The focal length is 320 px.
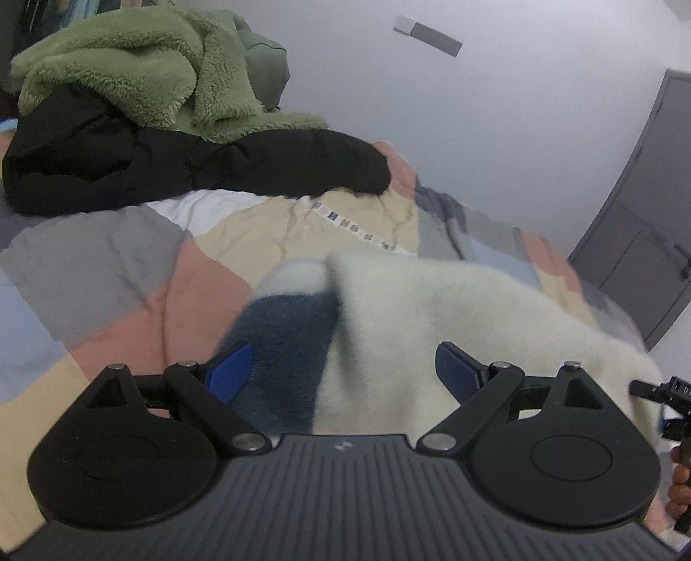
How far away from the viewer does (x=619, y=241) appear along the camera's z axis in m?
1.39

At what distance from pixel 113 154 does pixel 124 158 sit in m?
0.02

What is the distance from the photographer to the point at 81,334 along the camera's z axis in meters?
0.17

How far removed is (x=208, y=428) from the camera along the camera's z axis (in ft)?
0.21

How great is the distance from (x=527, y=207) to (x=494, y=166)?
1.149ft

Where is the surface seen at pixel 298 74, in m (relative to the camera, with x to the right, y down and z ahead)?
(-0.270, -1.101, 1.531)

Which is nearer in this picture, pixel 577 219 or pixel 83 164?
pixel 83 164

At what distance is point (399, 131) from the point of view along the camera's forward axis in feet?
5.38

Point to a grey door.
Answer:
[648,225]

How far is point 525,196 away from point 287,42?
165.5 centimetres

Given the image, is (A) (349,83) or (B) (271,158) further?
(A) (349,83)

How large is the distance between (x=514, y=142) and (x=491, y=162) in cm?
19.2

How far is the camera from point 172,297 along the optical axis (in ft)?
0.77

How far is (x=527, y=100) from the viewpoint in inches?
55.15

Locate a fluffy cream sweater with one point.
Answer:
(432,311)

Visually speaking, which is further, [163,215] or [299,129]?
[299,129]

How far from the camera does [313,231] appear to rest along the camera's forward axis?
41.7cm

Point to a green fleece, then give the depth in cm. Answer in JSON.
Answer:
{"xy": [143, 74], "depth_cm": 28.0}

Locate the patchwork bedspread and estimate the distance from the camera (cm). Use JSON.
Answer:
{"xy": [130, 268], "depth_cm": 23.6}

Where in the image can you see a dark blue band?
(285,341)

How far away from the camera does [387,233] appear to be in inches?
19.89

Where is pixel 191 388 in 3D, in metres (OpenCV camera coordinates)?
(-0.044, 0.033, 0.078)

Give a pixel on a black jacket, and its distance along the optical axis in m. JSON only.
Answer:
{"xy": [173, 168], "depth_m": 0.342}
